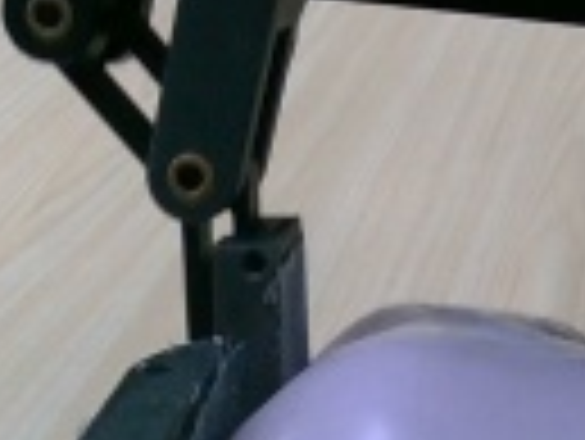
<question>Please compare the surface at (x=383, y=347) and the surface at (x=38, y=165) and say which is nearer to the camera.</question>
<answer>the surface at (x=383, y=347)</answer>
<question>what depth is the surface at (x=369, y=297) at</question>
<answer>32.4 cm</answer>
<question>How far from the surface at (x=369, y=297) is the surface at (x=97, y=247)?</question>
<answer>10.0 cm</answer>
<question>I'd like to know the distance between the surface at (x=514, y=238) and the surface at (x=319, y=233).</question>
<answer>7.0 cm</answer>
<question>For the log: distance between the surface at (x=383, y=347) and the surface at (x=410, y=197)?</question>
<answer>29.2 cm</answer>
<question>How far back from the lens is the surface at (x=410, y=197)?</question>
<answer>37.5 cm</answer>
<question>Tell me how far into the scene the surface at (x=319, y=233) sits, measured from the camera.</question>
<answer>35.7 cm</answer>
